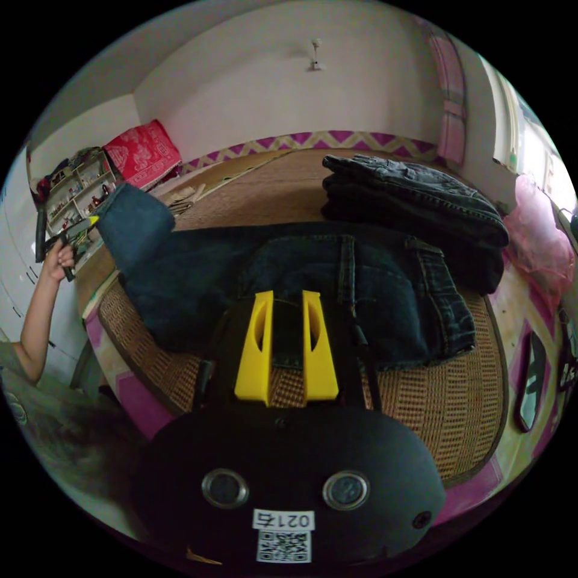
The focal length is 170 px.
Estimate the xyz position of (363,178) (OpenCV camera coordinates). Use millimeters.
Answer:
(138, -216, 262)

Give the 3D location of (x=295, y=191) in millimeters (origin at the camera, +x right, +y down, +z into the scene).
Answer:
(16, -341, 517)

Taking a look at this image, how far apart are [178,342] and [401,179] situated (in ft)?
1.529

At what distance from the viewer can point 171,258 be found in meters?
0.355

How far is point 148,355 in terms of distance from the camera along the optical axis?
8.34 inches

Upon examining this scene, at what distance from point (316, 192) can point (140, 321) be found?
589mm

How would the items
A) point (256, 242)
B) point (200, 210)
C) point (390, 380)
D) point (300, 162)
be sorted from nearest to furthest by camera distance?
point (390, 380) < point (256, 242) < point (200, 210) < point (300, 162)

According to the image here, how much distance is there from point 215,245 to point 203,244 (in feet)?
0.148

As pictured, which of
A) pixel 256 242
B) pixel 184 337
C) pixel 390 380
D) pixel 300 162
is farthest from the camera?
pixel 300 162

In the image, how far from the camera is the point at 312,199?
459mm

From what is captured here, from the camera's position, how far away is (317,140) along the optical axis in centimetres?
126.3

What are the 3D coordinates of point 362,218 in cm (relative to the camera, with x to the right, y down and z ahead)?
(13.8, -14.2, 29.4)

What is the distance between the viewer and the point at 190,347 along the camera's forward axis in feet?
0.679

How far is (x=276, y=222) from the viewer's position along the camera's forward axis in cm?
39.3

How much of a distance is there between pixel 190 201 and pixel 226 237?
1.518 ft

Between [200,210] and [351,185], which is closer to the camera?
[351,185]

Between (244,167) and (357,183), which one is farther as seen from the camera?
(244,167)

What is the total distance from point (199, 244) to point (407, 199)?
451mm

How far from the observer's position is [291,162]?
0.896m

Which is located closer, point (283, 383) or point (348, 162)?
point (283, 383)

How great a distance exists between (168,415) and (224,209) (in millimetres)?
570

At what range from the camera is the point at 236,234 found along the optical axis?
365mm

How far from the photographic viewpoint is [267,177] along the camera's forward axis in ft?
2.299
